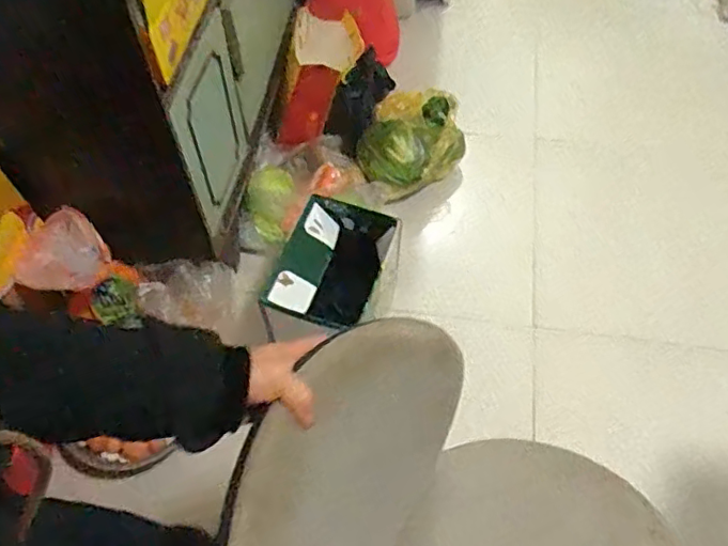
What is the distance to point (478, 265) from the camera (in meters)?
1.540

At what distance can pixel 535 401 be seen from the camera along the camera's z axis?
1363 millimetres

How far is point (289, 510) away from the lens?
0.482 meters

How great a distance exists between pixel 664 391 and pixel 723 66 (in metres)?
1.027

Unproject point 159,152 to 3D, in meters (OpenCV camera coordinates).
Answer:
(-0.385, -0.227, 1.141)

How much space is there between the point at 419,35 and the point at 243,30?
0.876 metres

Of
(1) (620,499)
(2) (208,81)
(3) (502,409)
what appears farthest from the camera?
(3) (502,409)

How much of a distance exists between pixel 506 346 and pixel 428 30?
1210 mm

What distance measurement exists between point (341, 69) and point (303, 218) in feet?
1.672

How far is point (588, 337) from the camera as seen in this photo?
147.4 centimetres

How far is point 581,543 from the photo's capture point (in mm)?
782

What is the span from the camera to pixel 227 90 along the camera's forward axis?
1.268 metres

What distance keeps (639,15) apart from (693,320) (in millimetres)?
1056

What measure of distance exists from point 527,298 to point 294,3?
1.018 metres

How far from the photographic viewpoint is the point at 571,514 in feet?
2.632

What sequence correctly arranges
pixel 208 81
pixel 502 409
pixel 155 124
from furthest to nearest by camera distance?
pixel 502 409, pixel 208 81, pixel 155 124

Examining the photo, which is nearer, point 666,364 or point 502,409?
point 502,409

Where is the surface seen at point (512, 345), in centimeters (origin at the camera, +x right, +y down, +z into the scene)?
(33.4, 16.4, 142.9)

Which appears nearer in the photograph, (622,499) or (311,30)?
(622,499)

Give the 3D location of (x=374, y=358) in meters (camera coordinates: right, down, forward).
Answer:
(0.008, 0.074, 0.542)

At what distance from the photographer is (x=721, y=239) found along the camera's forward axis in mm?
1620

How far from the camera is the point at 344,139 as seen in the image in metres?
1.718

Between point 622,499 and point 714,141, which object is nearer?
point 622,499
